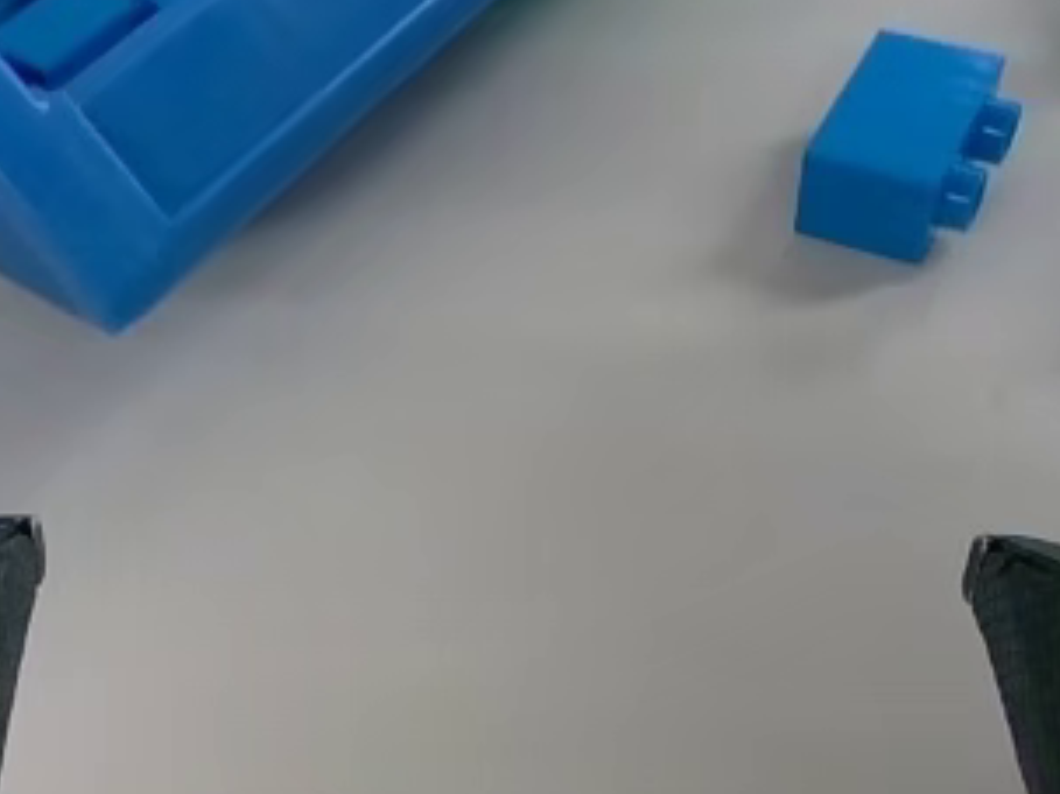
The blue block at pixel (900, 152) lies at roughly 19.2 cm from the camera.
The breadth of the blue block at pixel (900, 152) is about 2.4 cm.
